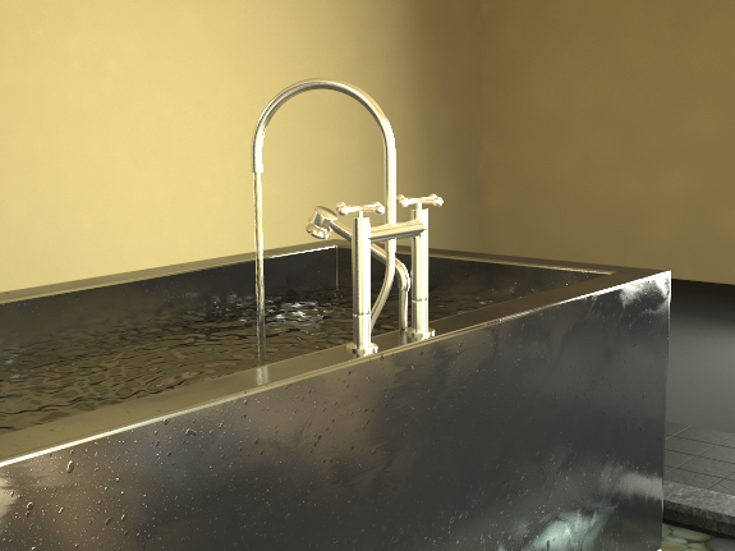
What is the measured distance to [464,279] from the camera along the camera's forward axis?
9.87 ft

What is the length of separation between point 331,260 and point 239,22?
321 cm

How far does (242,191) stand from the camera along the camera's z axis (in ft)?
20.6

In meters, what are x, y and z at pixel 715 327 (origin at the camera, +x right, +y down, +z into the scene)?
(1.72, 0.26, 5.72)

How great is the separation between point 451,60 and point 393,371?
596cm

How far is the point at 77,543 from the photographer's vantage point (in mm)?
1453

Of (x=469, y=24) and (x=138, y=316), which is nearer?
(x=138, y=316)

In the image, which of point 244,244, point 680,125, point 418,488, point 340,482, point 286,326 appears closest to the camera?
point 340,482

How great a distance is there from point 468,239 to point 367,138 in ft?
4.35

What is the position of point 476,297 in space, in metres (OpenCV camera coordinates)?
(0.28, 0.06, 2.99)

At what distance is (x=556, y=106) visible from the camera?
7564 mm

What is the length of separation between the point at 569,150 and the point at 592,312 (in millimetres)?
5237

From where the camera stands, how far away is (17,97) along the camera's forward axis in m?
5.12

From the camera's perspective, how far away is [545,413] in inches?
92.3

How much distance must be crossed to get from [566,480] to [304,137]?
4.43 m

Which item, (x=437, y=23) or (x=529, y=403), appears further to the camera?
(x=437, y=23)

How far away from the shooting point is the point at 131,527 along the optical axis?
59.9 inches

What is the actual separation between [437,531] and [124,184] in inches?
154

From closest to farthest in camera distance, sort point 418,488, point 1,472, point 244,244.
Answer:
1. point 1,472
2. point 418,488
3. point 244,244

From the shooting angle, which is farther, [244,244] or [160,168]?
[244,244]

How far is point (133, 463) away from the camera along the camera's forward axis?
1513 mm

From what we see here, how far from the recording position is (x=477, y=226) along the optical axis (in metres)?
8.07

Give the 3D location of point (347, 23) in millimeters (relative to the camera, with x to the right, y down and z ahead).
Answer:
(-125, -1509, 6811)
